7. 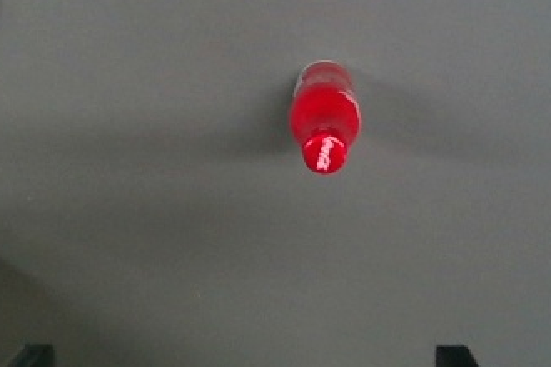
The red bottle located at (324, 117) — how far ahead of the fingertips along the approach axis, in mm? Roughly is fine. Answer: 284
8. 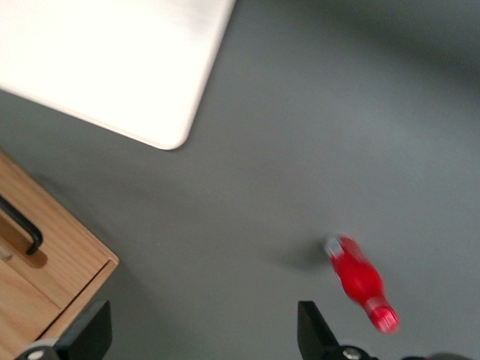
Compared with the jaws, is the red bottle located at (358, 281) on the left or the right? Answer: right
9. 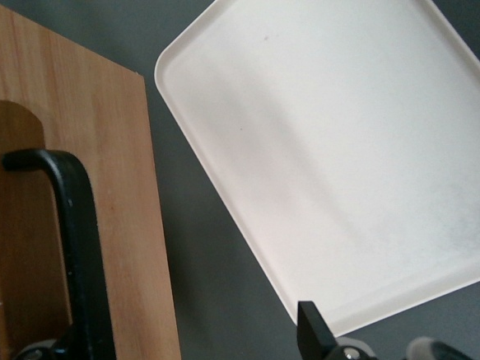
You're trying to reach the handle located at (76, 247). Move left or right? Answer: left
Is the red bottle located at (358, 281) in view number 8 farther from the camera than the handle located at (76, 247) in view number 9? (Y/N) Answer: Y
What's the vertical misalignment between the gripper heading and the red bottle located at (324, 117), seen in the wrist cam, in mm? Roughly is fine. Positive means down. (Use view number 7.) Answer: -31
